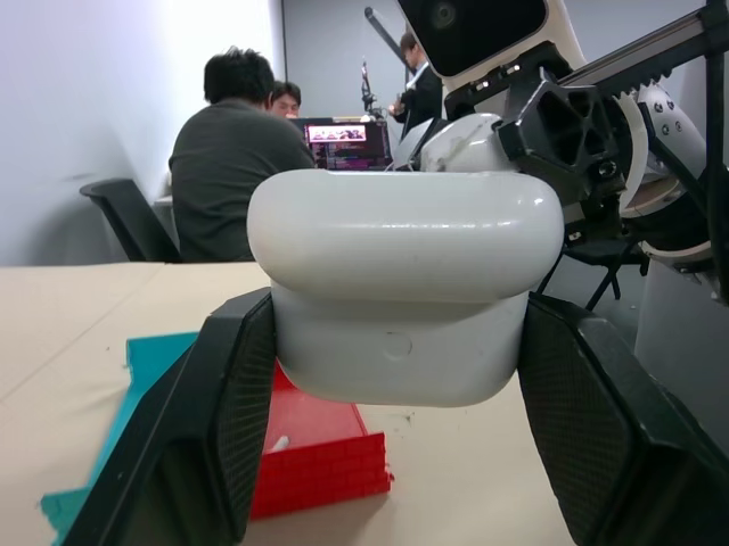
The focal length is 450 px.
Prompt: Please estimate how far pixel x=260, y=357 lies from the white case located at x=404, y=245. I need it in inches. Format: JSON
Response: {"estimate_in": 1.4}

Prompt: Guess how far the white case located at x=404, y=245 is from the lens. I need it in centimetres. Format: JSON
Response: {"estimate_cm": 7.5}

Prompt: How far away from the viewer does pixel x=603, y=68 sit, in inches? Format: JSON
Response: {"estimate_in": 5.2}

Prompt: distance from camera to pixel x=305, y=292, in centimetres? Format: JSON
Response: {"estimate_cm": 8.5}

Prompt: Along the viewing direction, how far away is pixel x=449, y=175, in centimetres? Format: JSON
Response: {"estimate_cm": 8.4}

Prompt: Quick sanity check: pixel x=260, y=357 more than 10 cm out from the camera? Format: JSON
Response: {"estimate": false}

